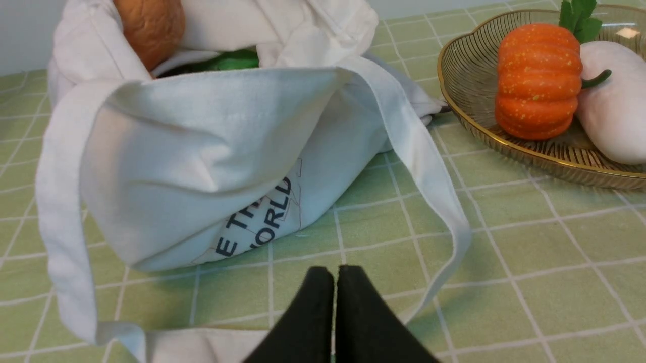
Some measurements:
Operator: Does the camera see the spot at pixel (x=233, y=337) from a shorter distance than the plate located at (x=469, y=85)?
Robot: Yes.
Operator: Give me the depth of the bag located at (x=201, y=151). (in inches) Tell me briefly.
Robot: Seen from the camera, the bag located at (x=201, y=151) lies at a depth of 8.9 inches.
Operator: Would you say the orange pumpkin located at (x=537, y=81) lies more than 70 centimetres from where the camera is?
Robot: No.
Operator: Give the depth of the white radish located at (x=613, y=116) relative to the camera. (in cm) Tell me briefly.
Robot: In this image, the depth of the white radish located at (x=613, y=116) is roughly 30.5 centimetres.
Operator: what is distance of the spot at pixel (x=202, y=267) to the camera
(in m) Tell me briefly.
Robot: The z-distance from the camera to the spot at pixel (x=202, y=267) is 0.298 metres.
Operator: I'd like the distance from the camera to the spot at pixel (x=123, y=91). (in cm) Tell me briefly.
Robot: The z-distance from the camera to the spot at pixel (x=123, y=91) is 19.9 centimetres.
